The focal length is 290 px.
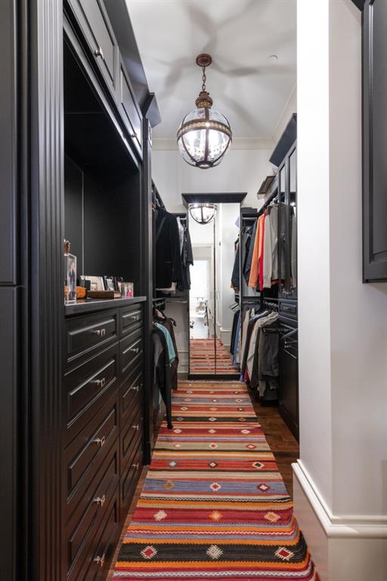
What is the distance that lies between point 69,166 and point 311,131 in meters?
1.28

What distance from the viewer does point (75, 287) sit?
1.03 metres

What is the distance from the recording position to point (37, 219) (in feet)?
2.02

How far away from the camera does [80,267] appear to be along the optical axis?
1.79m

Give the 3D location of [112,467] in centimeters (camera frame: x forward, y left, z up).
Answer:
(118, 33, -71)

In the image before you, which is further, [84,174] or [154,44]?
[154,44]

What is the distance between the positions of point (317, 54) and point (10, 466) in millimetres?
1704

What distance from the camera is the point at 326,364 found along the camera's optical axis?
115 centimetres

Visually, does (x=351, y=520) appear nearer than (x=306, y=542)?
Yes

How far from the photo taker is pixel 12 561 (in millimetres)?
594

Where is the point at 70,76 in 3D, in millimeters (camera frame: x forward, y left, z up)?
(1044, 438, 764)

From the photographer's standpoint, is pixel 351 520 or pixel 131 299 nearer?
pixel 351 520

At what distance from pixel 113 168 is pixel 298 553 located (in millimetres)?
2159

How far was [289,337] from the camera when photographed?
90.3 inches

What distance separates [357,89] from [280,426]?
7.45 feet

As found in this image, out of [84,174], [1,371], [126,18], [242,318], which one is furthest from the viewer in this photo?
[242,318]

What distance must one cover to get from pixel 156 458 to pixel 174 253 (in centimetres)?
174

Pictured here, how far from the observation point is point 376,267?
1.01 meters

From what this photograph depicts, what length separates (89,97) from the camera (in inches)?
46.0

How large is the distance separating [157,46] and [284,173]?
148 centimetres

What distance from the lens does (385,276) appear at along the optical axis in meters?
0.97

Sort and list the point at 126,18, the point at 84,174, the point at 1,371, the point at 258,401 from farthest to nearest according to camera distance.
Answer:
the point at 258,401 > the point at 84,174 > the point at 126,18 > the point at 1,371

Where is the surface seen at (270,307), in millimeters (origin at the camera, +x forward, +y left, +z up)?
(3248, -859, -189)
